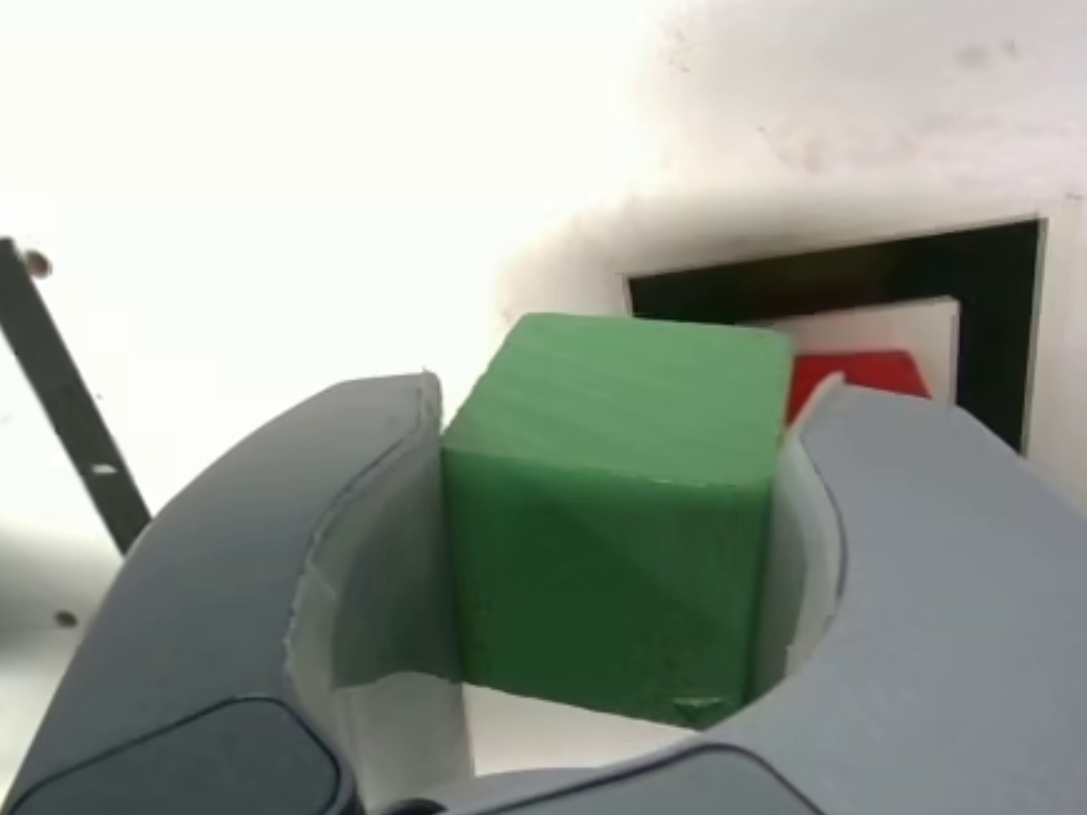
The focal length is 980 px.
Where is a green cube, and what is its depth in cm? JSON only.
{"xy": [613, 443], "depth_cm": 11.2}
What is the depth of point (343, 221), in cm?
26.0
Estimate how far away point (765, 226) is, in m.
0.239
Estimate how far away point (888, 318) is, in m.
0.246
